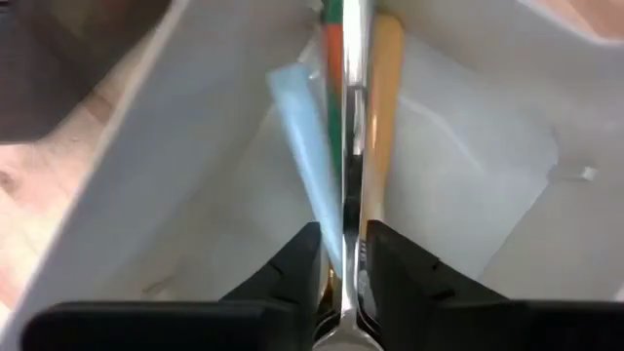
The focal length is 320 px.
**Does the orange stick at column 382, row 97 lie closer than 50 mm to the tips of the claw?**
no

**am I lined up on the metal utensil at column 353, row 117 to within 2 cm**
no

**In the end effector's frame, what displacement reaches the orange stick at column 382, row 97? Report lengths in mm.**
18 mm to the right, 42 mm up, 40 mm forward

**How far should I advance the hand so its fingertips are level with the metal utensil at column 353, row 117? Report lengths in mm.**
~19 mm

